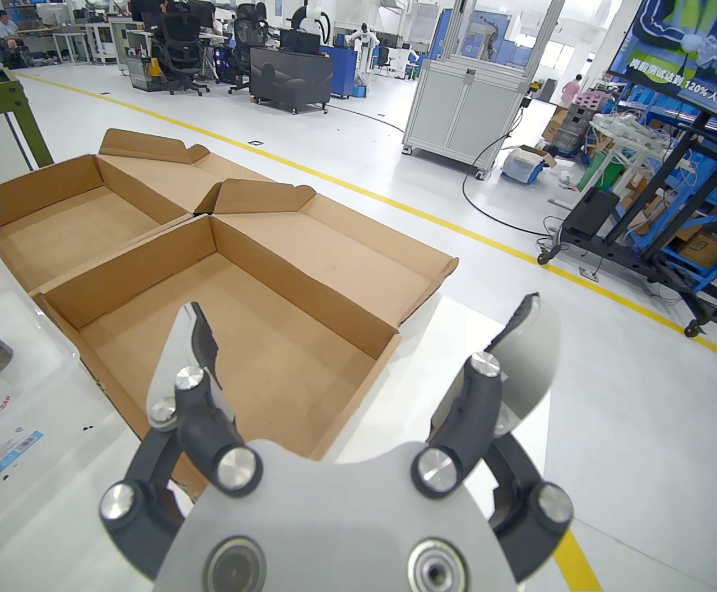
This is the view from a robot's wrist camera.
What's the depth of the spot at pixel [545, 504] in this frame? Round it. The spot at pixel [545, 504] sits about 6 cm away.
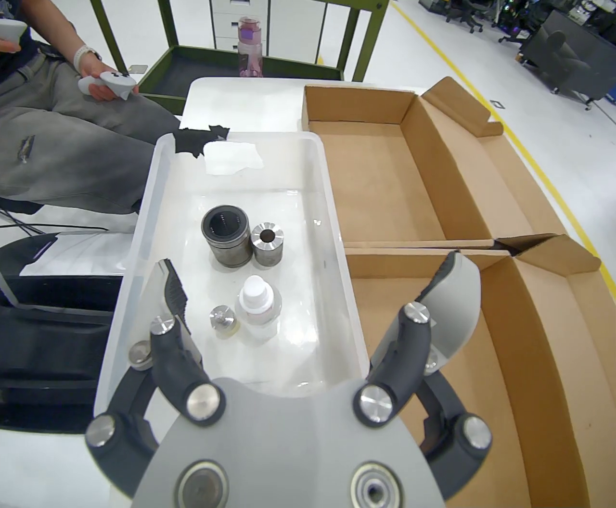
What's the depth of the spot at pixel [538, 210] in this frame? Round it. The spot at pixel [538, 210] sits about 40 cm away.
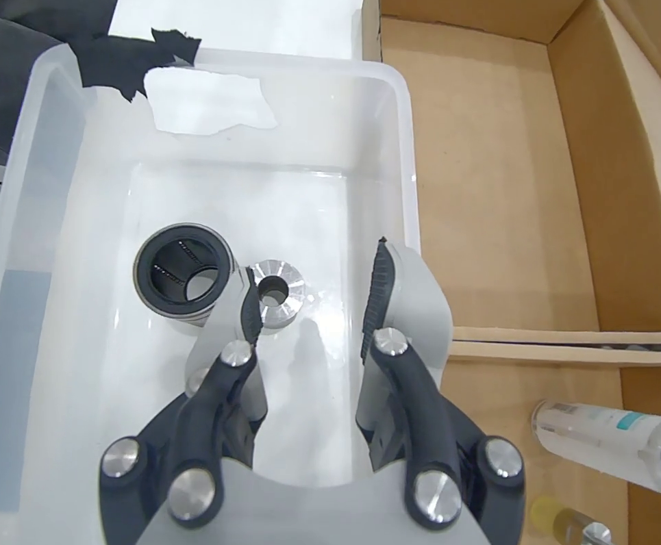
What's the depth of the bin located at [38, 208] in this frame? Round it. The bin located at [38, 208] sits about 16 cm away.
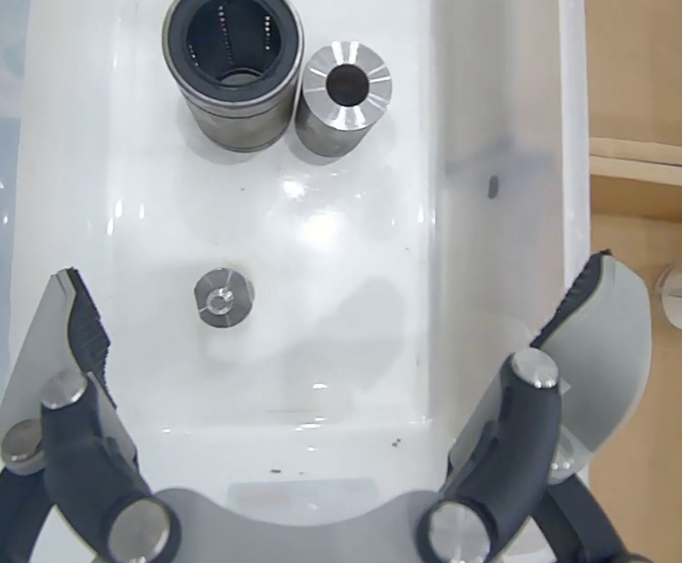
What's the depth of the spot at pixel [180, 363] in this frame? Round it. The spot at pixel [180, 363] sits about 22 cm away.
